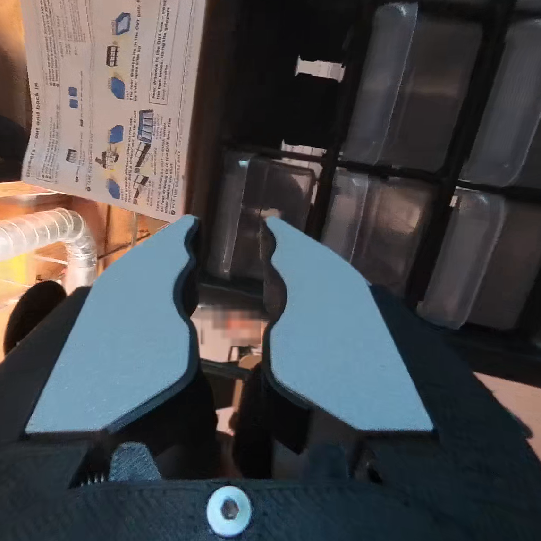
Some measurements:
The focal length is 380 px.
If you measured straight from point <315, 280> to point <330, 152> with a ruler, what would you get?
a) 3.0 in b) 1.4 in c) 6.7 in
a
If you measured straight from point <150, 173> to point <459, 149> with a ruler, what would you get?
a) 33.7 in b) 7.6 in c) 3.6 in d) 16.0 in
d
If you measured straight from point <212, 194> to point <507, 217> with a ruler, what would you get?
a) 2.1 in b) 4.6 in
b
